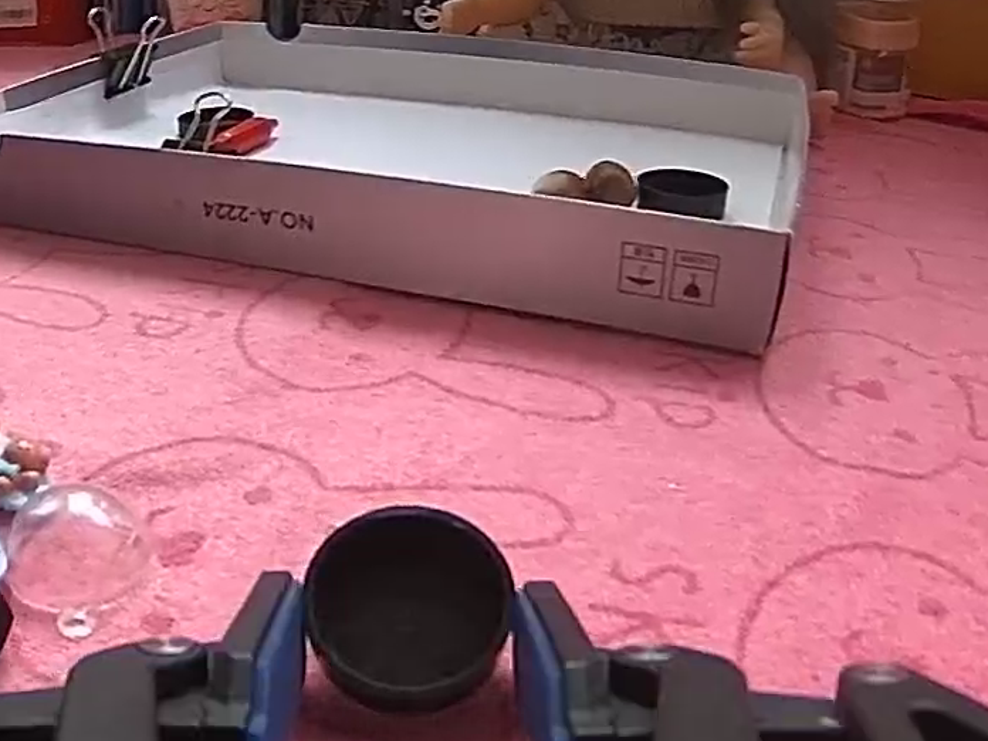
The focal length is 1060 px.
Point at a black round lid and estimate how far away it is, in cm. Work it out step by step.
Location: (406, 592)
Edge pixels: (409, 507), (409, 711)
Apparent size = 711 - 507 = 204 px
Real size: about 3.0 cm
Distance from the camera = focal length * real size / apparent size = 1060 * 3.0 / 204 = 15.6 cm
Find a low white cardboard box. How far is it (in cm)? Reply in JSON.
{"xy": [375, 213], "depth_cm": 29.9}
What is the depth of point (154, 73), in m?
0.492
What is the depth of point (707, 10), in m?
0.513
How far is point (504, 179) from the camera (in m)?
0.403
